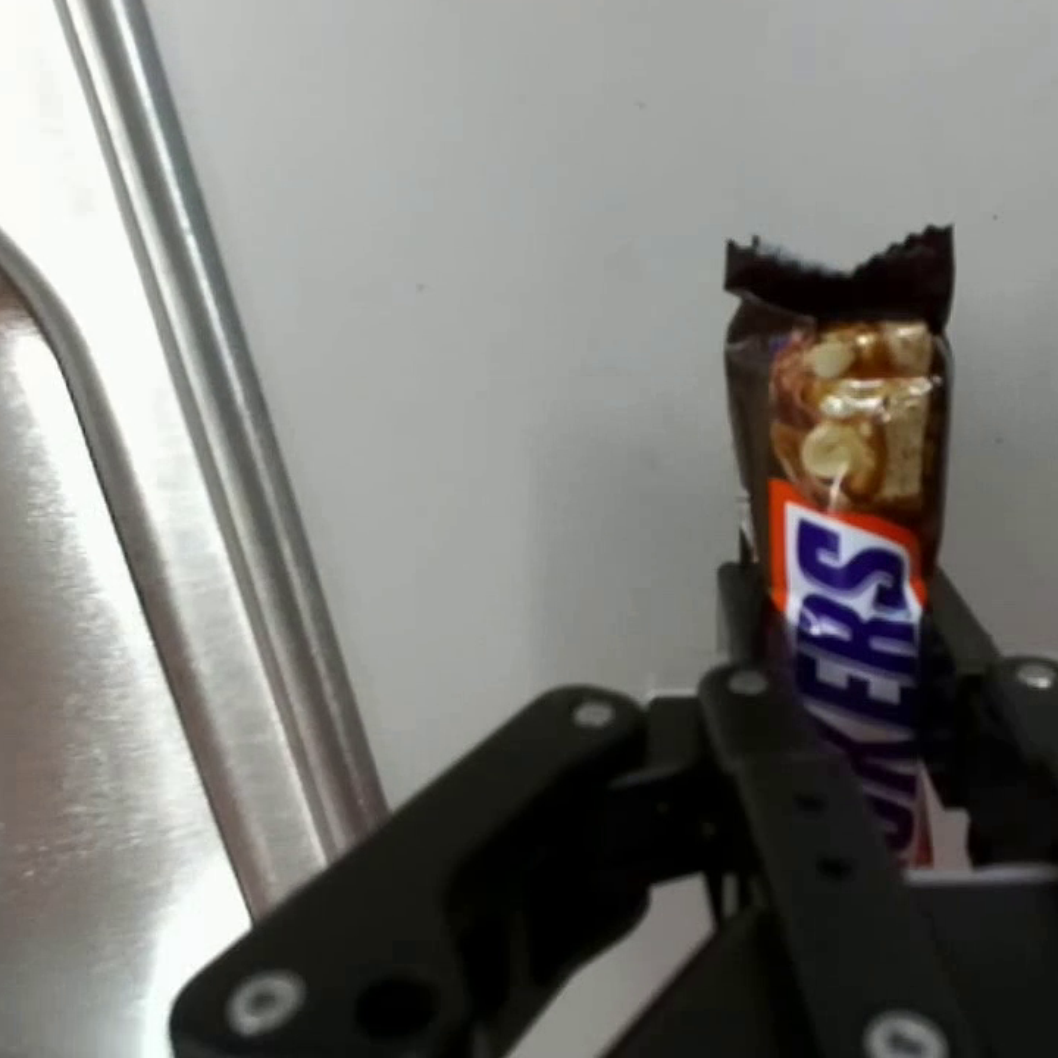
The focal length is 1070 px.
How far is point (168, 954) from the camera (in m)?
0.237
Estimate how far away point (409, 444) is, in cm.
20.2
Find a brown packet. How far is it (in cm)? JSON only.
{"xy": [839, 362], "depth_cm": 13.8}
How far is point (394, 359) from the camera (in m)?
0.198
